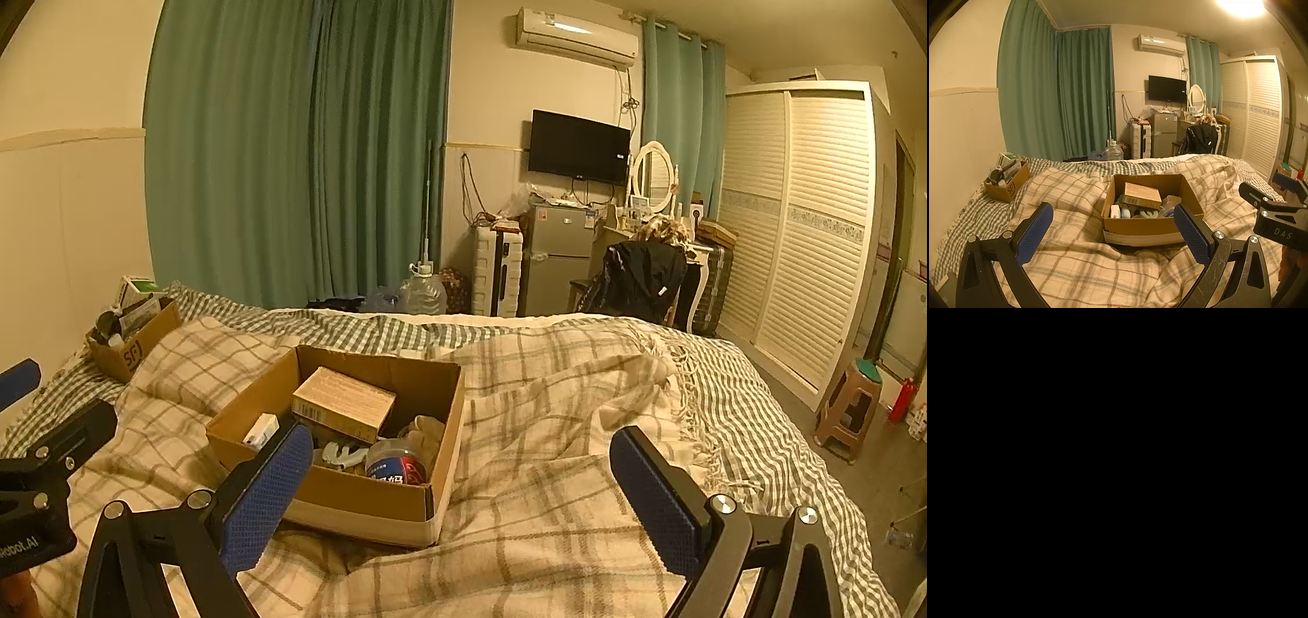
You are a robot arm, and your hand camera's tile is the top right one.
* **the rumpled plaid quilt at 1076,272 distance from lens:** 184 millimetres
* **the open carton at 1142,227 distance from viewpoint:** 263 millimetres
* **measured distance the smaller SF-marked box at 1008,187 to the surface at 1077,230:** 388 millimetres
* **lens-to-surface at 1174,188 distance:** 421 millimetres
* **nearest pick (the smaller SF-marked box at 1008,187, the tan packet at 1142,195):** the tan packet
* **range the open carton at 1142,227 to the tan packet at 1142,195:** 122 millimetres
